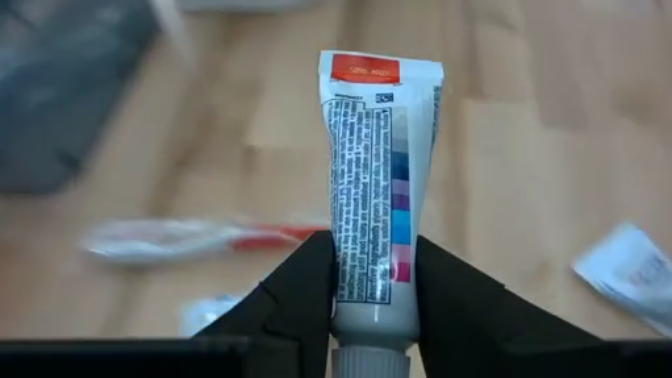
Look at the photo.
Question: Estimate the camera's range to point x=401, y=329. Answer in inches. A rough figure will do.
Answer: Estimated at 3 inches.

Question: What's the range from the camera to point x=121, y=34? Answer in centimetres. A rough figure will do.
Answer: Roughly 32 centimetres from the viewpoint.

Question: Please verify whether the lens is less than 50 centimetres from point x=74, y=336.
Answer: yes

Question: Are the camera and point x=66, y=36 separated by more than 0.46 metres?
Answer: no

